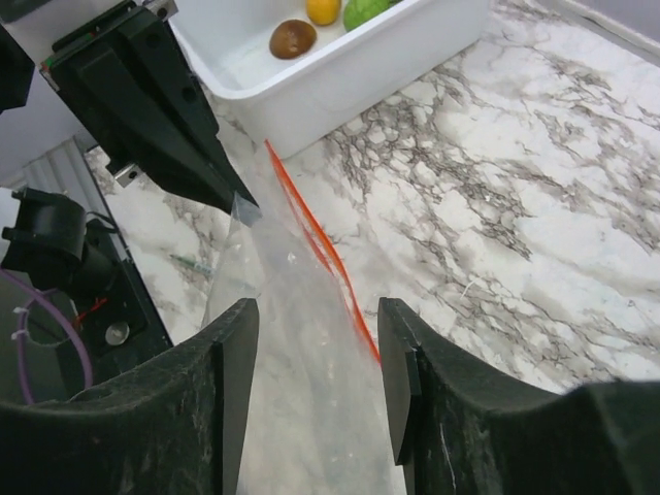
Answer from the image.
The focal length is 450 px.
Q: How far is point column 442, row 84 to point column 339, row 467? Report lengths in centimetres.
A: 50.9 cm
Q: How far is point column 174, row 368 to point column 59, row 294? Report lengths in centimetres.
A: 58.7 cm
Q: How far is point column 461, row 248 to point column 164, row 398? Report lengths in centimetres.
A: 46.6 cm
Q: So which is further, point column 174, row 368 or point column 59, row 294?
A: Point column 59, row 294
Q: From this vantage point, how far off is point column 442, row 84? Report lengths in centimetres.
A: 62.8 cm
